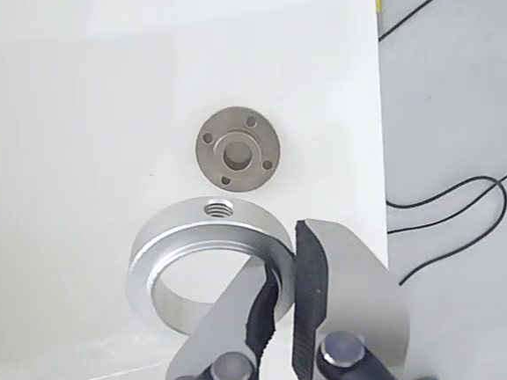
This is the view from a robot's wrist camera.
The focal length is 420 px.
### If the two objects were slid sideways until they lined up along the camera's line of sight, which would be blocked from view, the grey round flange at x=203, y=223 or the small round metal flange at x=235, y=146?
the small round metal flange

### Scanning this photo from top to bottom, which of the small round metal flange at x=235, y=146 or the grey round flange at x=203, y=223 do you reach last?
the grey round flange

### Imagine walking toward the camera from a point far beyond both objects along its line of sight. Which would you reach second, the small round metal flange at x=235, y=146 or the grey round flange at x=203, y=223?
the grey round flange

